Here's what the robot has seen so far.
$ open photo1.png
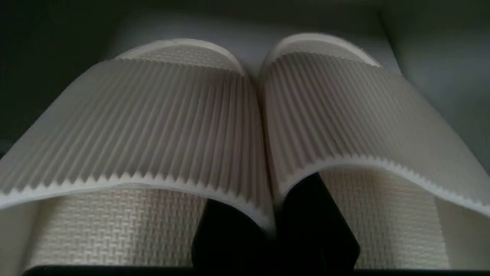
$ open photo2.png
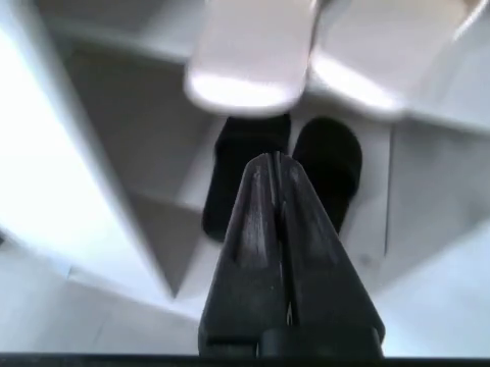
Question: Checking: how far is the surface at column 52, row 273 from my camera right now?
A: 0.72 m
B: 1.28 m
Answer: A

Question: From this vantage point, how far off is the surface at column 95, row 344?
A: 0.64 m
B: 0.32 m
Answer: A

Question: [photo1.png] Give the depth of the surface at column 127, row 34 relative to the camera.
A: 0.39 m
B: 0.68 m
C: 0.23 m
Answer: C

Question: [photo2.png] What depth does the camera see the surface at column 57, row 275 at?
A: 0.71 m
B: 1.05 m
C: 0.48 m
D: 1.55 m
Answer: A

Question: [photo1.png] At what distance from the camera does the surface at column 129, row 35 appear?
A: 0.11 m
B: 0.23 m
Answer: B

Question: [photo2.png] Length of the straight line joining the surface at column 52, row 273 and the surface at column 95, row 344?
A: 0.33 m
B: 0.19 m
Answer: B

